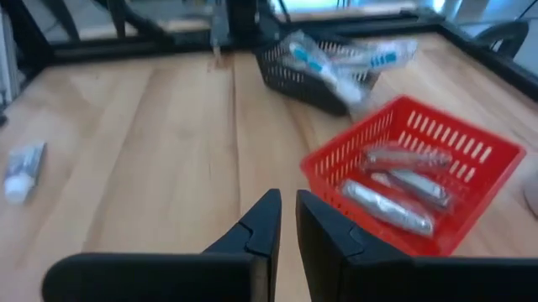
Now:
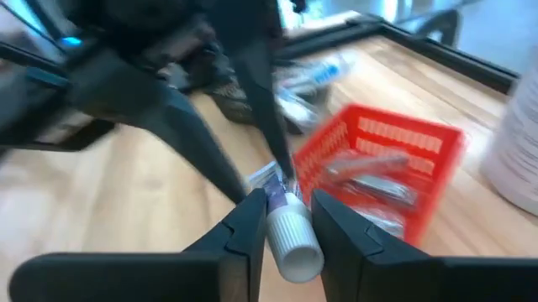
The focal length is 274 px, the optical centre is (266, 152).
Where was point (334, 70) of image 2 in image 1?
[392, 56]
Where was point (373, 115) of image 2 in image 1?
[426, 111]
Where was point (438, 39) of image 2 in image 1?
[496, 50]
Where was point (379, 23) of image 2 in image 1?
[438, 20]
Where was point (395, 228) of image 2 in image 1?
[425, 226]
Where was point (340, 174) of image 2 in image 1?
[376, 162]
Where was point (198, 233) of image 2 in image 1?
[226, 191]
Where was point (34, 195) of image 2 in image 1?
[66, 121]
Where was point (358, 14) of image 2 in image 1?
[414, 6]
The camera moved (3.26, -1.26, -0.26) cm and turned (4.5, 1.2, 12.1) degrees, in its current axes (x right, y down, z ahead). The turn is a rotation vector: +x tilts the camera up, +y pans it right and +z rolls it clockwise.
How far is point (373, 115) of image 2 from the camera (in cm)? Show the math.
Same point in image 1: (426, 111)
Lens distortion: small
Corrected for the turn = (426, 111) rotated by (-4.5, -1.2, -12.1) degrees = (407, 102)
Parallax in x = 407 − 373 = 34 px
Pixels from centre = 407 − 266 = 141 px
Depth = (focal length × move right − pixels from centre × move ahead) ÷ parallax = (274 × 3.26 − 141 × (-0.26)) ÷ 34 = (893.24 − (-36.66)) ÷ 34 = 929.9 ÷ 34 = 27.3 cm
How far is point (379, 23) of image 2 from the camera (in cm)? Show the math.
Same point in image 1: (438, 20)
Lens distortion: small
Corrected for the turn = (438, 20) rotated by (-4.5, -1.2, -12.1) degrees = (396, 16)
Parallax in x = 396 − 379 = 17 px
Pixels from centre = 396 − 266 = 130 px
Depth = (focal length × move right − pixels from centre × move ahead) ÷ parallax = (274 × 3.26 − 130 × (-0.26)) ÷ 17 = (893.24 − (-33.8)) ÷ 17 = 927.04 ÷ 17 = 54.5 cm
